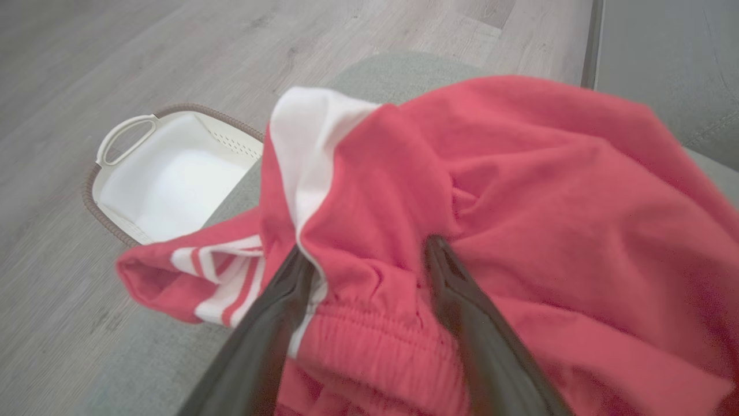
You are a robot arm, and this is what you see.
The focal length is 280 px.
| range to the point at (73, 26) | 83 cm |
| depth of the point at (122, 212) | 43 cm |
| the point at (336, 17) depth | 87 cm |
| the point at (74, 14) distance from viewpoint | 86 cm |
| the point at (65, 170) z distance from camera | 62 cm |
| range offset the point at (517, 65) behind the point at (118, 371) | 67 cm |
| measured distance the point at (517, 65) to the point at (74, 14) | 144 cm |
